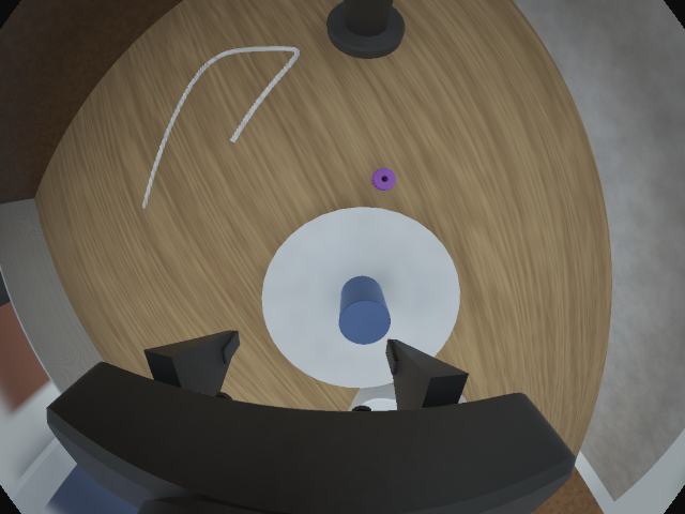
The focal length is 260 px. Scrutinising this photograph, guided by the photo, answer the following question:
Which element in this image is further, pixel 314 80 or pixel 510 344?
pixel 510 344

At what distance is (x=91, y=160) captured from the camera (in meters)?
0.258

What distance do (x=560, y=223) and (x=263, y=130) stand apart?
1.338 ft

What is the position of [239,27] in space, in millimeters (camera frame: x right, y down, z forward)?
(-133, -297, 216)

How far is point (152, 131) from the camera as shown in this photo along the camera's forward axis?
251 mm

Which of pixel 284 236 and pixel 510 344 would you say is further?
pixel 510 344

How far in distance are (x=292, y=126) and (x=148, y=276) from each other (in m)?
0.294

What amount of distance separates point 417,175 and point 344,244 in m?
0.112

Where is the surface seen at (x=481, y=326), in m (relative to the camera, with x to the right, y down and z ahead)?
(0.190, 0.095, 0.307)

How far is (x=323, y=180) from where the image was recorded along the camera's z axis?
0.877 ft

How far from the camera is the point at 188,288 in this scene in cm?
30.4

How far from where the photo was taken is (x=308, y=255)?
277mm

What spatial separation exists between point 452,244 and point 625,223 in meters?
0.409

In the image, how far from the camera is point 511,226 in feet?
0.894

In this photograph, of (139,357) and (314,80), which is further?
(139,357)

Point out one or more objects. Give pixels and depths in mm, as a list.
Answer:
- gear [380,183]: 246 mm
- plate [341,258]: 284 mm
- cylinder [363,311]: 225 mm

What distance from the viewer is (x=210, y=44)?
0.222 m

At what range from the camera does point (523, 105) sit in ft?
0.761
